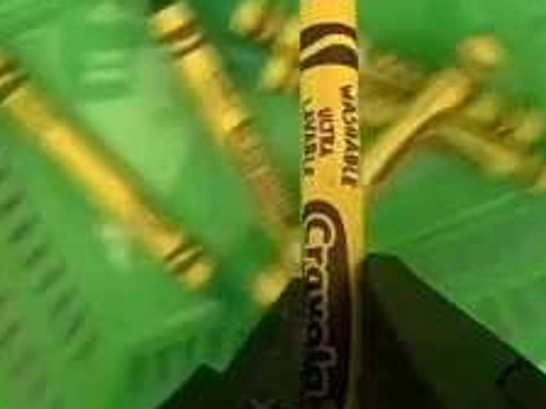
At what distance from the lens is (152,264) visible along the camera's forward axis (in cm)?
20.5

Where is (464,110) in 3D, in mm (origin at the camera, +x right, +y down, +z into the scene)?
(45, -22, 188)

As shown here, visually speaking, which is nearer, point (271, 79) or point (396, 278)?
point (396, 278)

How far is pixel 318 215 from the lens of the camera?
0.101 metres

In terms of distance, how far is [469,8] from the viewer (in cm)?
18.6

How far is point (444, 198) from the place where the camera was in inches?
8.00

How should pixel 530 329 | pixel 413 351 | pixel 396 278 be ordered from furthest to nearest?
pixel 530 329 → pixel 396 278 → pixel 413 351

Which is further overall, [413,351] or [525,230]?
[525,230]

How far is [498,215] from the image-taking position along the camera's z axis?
202 mm

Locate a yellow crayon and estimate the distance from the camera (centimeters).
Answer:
(325, 105), 10.2 centimeters

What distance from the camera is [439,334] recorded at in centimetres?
8.3

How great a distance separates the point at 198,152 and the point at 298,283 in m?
0.103

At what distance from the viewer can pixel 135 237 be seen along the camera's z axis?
0.202 m

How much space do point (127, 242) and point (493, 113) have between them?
3.76 inches

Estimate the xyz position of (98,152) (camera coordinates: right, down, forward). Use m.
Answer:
(-0.043, -0.013, 0.193)

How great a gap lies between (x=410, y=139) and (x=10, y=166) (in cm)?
9.6

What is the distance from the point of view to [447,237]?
0.202 metres
